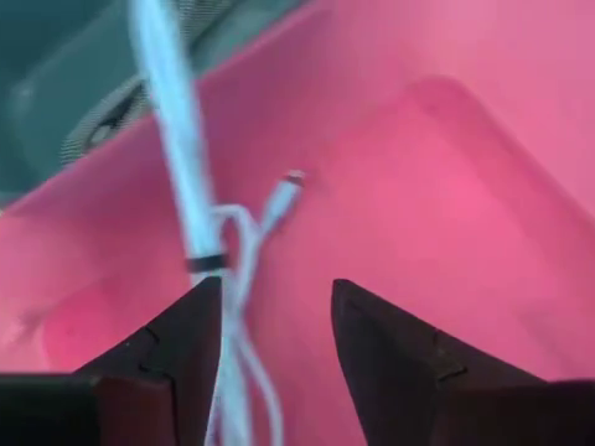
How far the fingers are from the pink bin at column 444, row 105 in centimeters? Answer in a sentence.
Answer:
The pink bin at column 444, row 105 lies roughly 11.7 cm from the fingertips.
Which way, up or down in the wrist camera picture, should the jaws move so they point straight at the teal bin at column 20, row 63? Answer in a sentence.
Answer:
To point right at the teal bin at column 20, row 63, the image-frame shift for the gripper is up.
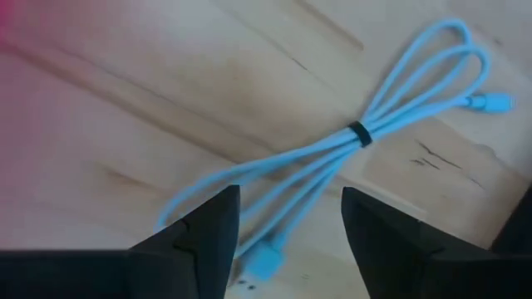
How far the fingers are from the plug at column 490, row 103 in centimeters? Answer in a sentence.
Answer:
The plug at column 490, row 103 lies roughly 10.6 cm from the fingertips.
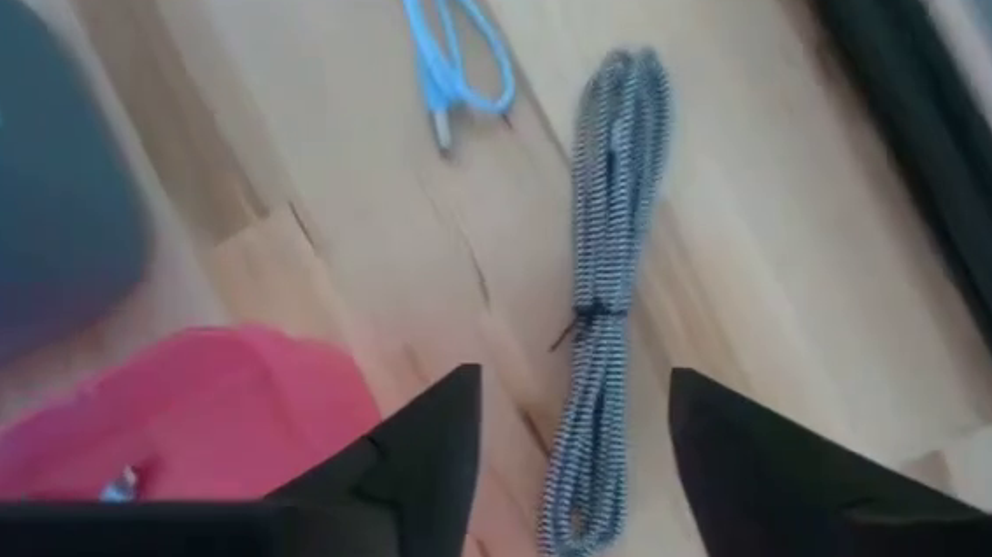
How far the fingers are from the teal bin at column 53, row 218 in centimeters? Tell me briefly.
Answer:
The teal bin lies roughly 14.9 cm from the fingertips.
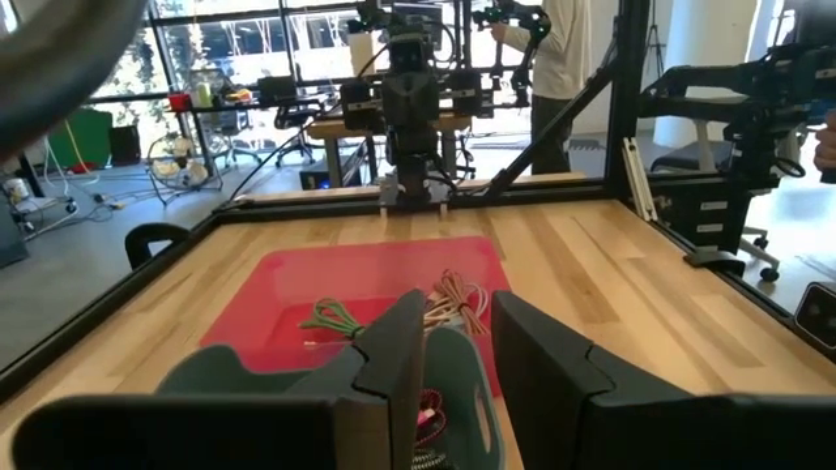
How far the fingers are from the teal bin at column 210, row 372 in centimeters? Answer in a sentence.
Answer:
The teal bin at column 210, row 372 lies roughly 26.7 cm from the fingertips.
